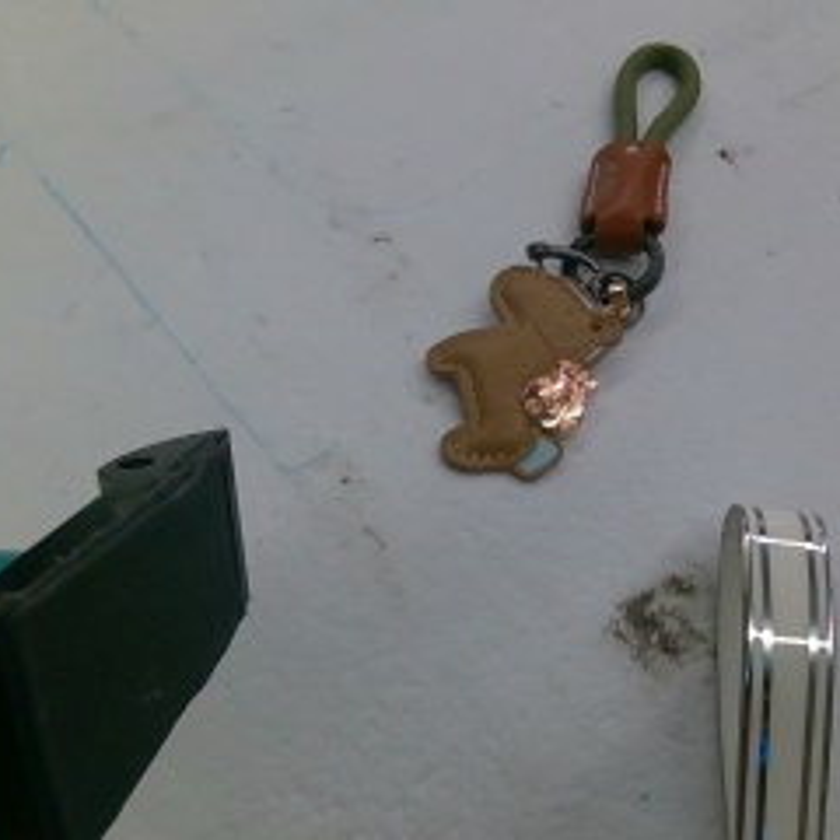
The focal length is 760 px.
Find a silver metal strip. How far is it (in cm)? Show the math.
Location: (775, 652)
Edge pixels: (719, 672), (834, 672)
Apparent span = 834 - 719 = 115 px
True span ≈ 2.1 cm
Depth = focal length × true span / apparent span = 760 × 2.1 / 115 = 13.9 cm
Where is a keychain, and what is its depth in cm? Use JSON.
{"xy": [558, 341], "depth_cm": 18.5}
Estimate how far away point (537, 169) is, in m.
0.231
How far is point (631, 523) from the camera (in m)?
0.167
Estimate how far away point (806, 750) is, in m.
0.131
